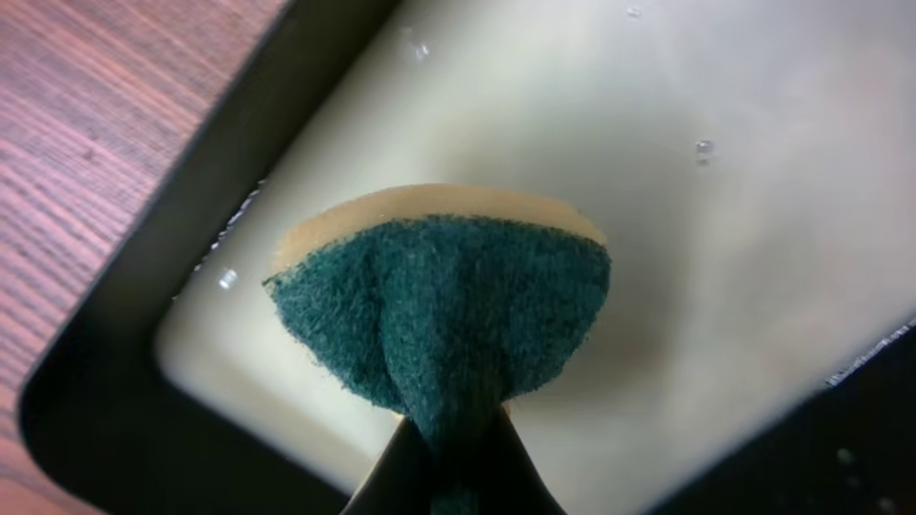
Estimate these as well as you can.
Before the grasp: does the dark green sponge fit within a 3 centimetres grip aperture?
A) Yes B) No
B) No

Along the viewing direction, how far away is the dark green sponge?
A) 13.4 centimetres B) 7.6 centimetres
B) 7.6 centimetres

